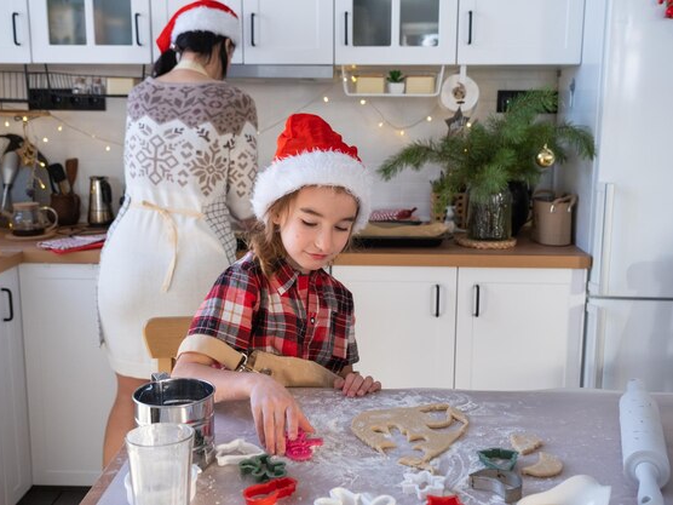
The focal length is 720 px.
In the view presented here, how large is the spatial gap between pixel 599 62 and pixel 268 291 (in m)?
1.51

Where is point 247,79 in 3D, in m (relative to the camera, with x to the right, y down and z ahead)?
(-0.36, -0.69, 2.88)

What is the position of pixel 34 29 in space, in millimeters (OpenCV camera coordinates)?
(-1075, -793, 2577)

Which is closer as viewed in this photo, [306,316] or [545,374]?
[306,316]

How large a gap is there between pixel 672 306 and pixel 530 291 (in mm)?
455

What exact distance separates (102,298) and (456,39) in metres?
1.48

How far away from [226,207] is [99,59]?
3.05ft

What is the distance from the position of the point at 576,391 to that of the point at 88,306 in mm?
1691

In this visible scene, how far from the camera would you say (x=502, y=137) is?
94.0 inches

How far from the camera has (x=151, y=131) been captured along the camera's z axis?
1936mm

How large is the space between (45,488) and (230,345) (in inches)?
64.9

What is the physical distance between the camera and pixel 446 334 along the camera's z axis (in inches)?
96.5

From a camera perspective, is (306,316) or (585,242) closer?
(306,316)

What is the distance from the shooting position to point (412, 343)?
8.08ft

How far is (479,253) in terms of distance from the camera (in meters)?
2.40

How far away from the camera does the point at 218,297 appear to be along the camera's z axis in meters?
1.33

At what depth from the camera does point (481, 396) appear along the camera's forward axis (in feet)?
4.00

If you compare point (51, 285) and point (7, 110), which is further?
point (7, 110)

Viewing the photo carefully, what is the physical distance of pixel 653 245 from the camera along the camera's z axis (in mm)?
2326

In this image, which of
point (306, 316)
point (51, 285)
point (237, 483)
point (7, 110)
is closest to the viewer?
point (237, 483)

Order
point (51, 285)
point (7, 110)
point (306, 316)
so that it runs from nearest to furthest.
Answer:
point (306, 316)
point (51, 285)
point (7, 110)

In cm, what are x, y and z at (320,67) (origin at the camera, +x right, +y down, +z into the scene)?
(-6, -65, 255)

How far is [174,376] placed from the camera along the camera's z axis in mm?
1164
